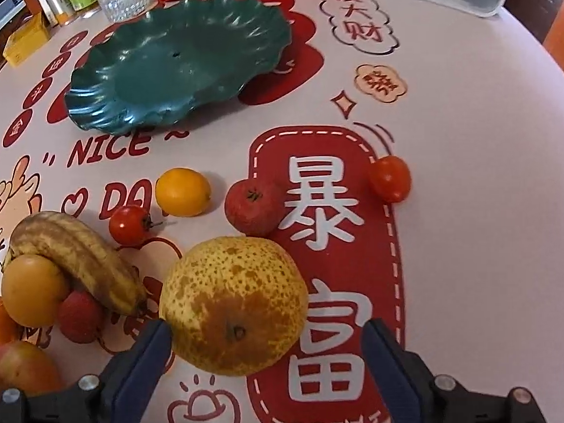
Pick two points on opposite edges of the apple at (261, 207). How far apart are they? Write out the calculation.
Actual size ≈ 3.5 cm
Endpoints: (224, 206), (285, 208)
Size in pixels = √((285 - 224)² + (208 - 206)²) = 61 px
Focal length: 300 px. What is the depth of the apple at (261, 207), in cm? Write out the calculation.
Distance = focal length · actual size / size in pixels = 300 · 3.5 / 61 = 17.2 cm
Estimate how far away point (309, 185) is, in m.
0.196
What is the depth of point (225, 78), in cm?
22.6
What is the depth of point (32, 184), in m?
0.227
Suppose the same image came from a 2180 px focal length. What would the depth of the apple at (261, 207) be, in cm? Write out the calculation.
Distance = focal length · actual size / size in pixels = 2180 · 3.5 / 61 = 125.1 cm
